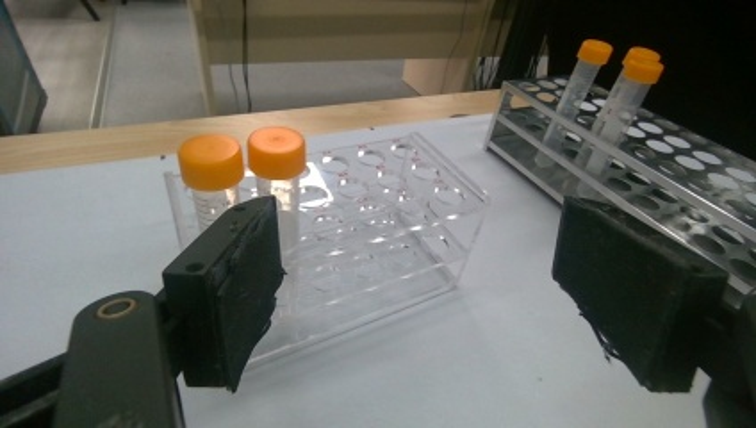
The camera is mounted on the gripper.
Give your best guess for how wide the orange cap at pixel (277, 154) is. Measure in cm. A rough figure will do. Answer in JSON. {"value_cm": 2}
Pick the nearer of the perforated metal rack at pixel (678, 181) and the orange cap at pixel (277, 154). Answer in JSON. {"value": "orange cap"}
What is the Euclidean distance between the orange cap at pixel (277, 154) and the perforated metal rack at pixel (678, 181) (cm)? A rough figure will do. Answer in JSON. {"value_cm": 26}
